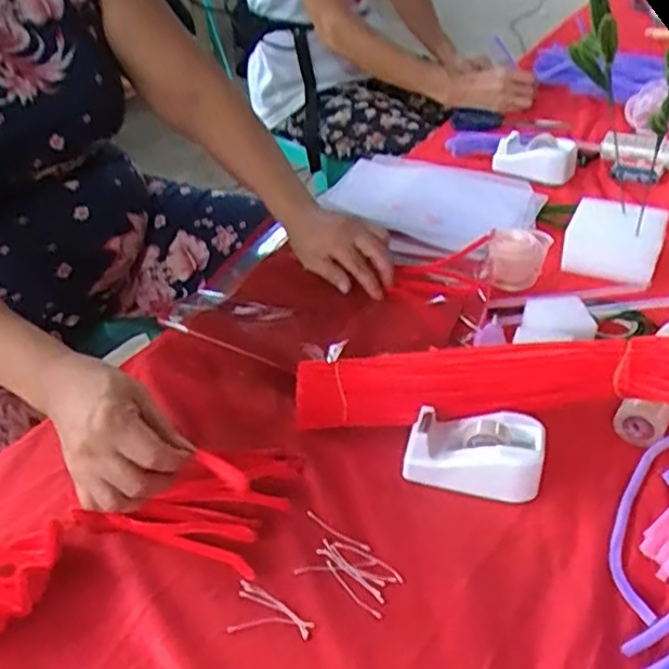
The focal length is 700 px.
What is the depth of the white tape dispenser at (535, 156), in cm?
90.6
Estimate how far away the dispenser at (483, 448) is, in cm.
52.1
